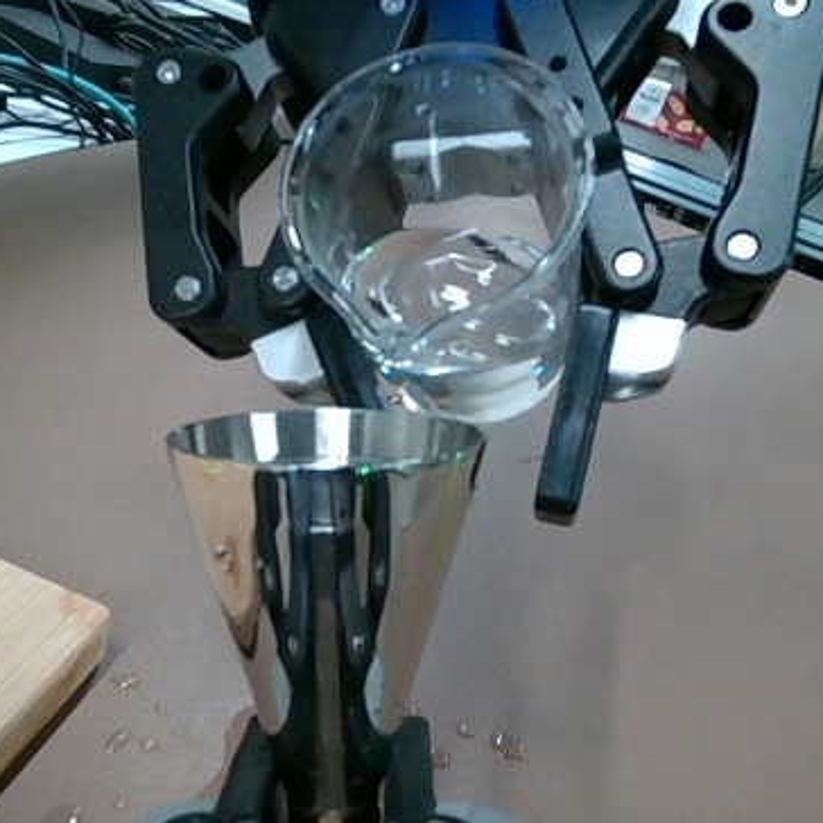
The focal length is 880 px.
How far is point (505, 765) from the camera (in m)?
0.265
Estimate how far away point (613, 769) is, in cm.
27.7
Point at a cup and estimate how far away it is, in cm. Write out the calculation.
Location: (442, 166)
Edge pixels: (281, 209), (577, 246)
Apparent size = √((577 − 281)² + (246 − 209)²) = 298 px
Actual size ≈ 5.7 cm
Distance = focal length × actual size ÷ apparent size = 880 × 5.7 ÷ 298 = 16.8 cm
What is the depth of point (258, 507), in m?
0.105
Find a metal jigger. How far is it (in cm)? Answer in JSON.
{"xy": [326, 512], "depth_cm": 10.4}
